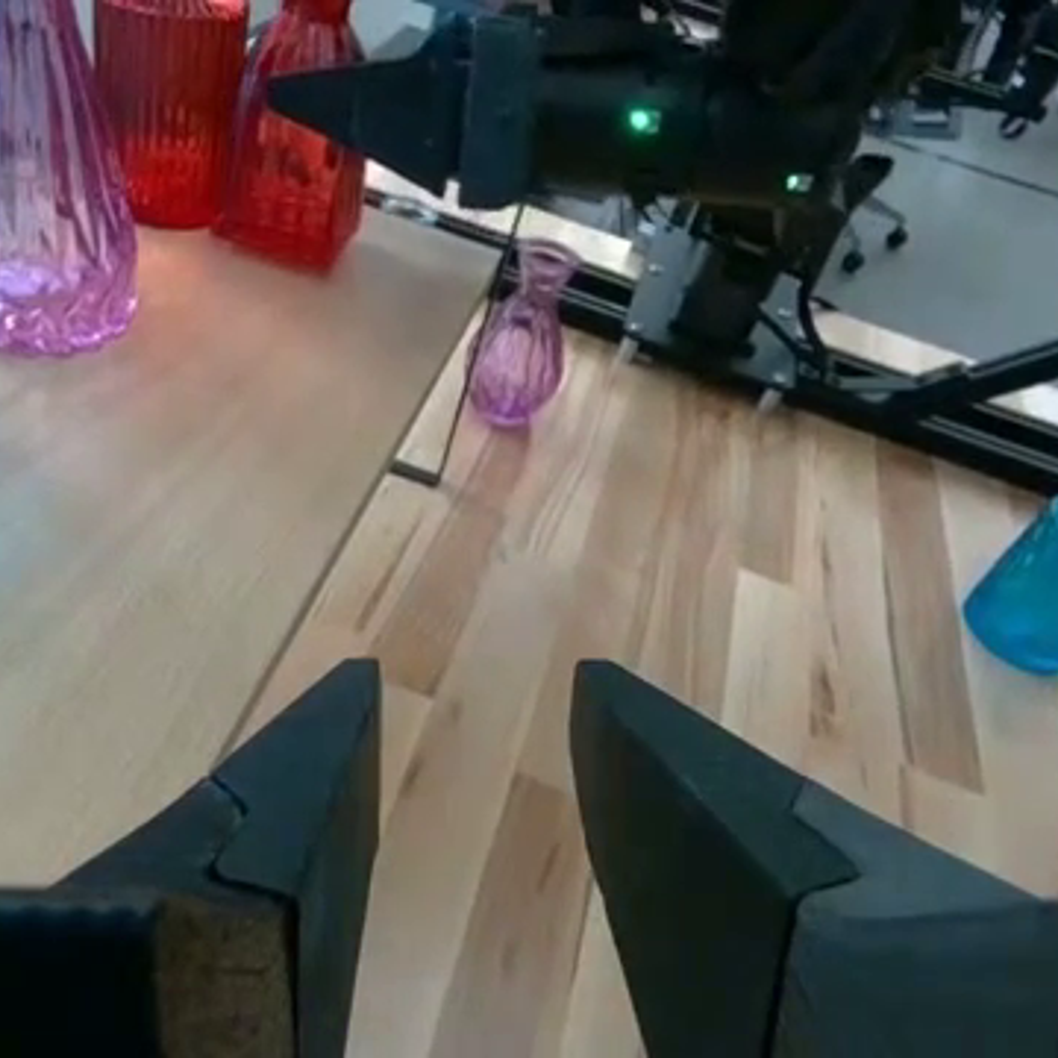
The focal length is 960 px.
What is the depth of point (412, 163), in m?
0.336
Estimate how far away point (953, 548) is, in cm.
60.6
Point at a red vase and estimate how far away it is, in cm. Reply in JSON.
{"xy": [295, 174], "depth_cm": 37.1}
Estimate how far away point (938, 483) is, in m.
0.659
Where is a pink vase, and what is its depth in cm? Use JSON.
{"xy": [518, 371], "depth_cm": 58.1}
